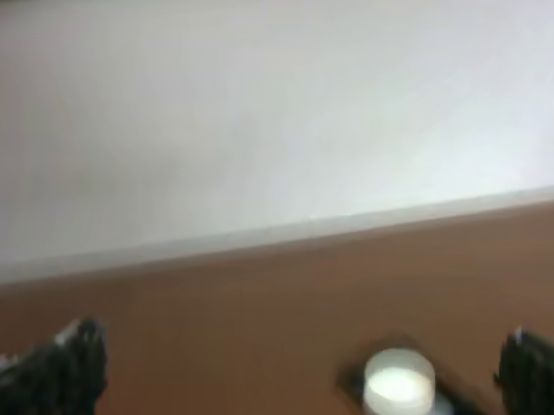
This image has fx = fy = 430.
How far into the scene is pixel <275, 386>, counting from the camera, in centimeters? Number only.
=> 38
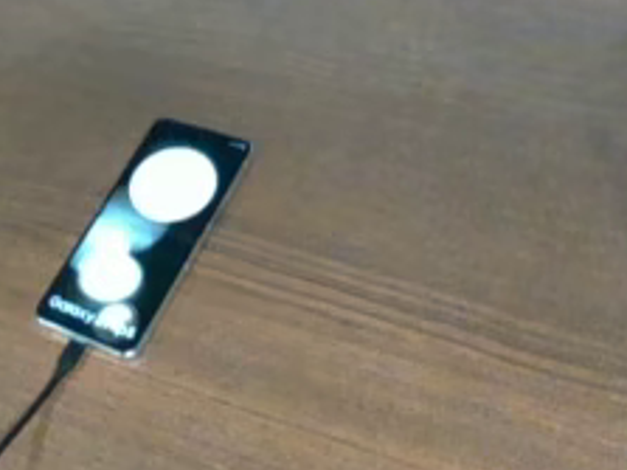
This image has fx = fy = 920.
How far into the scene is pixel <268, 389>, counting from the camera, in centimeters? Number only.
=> 50
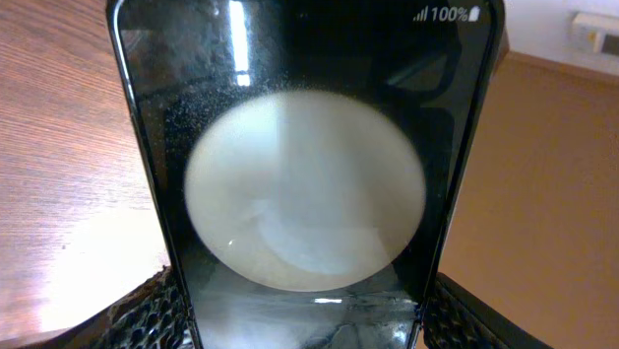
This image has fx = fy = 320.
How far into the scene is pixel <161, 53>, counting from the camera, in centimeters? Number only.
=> 6
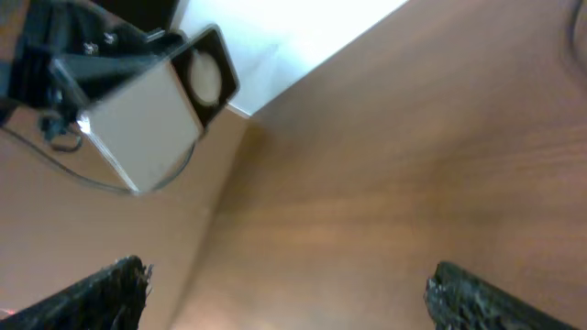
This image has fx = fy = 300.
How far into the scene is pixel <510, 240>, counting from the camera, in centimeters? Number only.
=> 26
